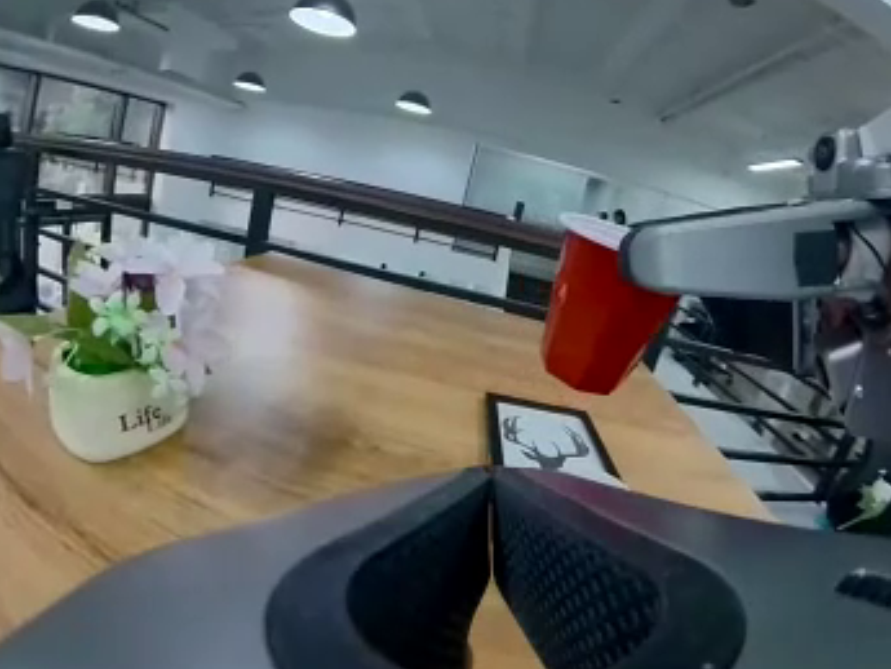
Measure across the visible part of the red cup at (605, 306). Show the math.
Real size: about 5.2 cm
Edge pixels: (554, 298), (668, 316)
Apparent size = sqrt((668 - 554)^2 + (316 - 298)^2) = 115 px
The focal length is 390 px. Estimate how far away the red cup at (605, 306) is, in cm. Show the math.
Depth = focal length * real size / apparent size = 390 * 5.2 / 115 = 17.6 cm
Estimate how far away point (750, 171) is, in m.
5.372
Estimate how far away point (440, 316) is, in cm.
86.0
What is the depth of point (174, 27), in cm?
357.4
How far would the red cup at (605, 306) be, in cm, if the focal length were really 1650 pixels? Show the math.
Depth = focal length * real size / apparent size = 1650 * 5.2 / 115 = 74.6 cm
